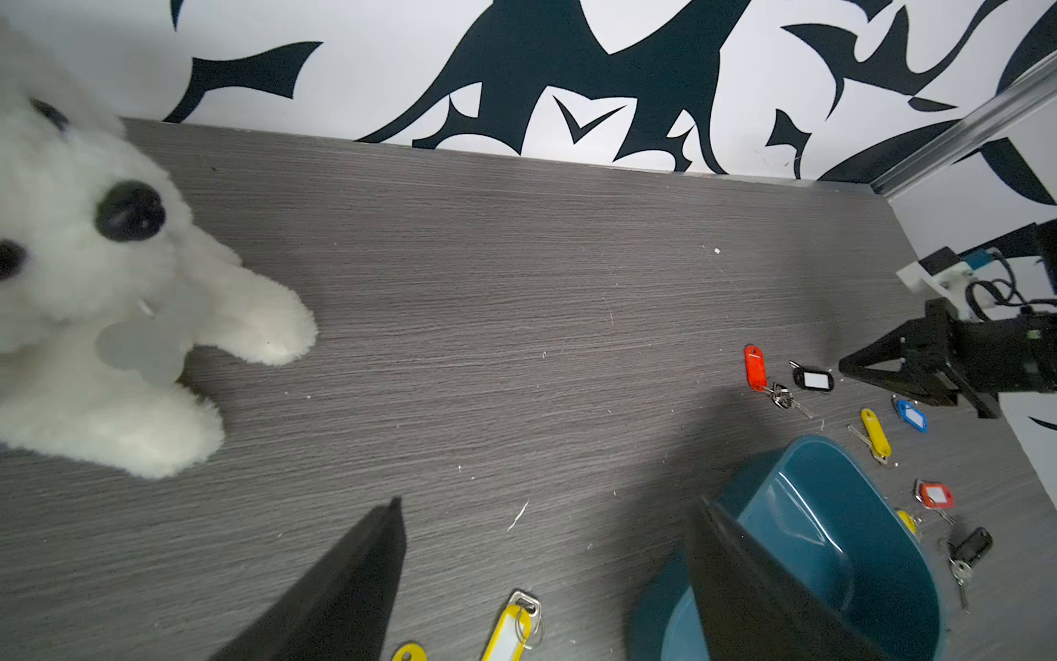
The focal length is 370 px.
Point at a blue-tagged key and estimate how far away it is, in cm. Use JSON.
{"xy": [911, 414], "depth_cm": 44.9}
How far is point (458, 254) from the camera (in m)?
0.36
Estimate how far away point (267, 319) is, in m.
0.25
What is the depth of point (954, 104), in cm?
52.6
